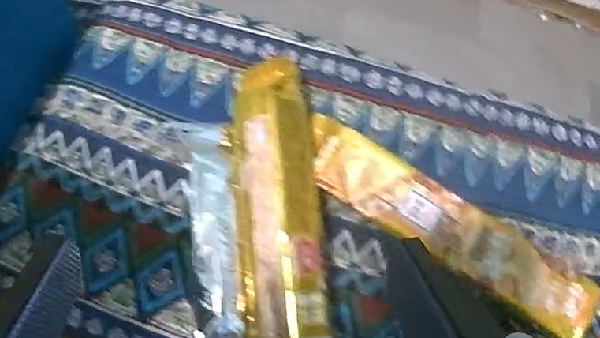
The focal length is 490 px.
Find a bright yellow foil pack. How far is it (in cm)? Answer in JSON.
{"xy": [281, 264], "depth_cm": 24.1}
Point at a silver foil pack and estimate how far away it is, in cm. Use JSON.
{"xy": [212, 233], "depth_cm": 26.8}
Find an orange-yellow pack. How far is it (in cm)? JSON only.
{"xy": [459, 233], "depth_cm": 25.5}
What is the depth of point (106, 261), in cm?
28.0
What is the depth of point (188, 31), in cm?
33.9
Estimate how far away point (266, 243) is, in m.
0.249
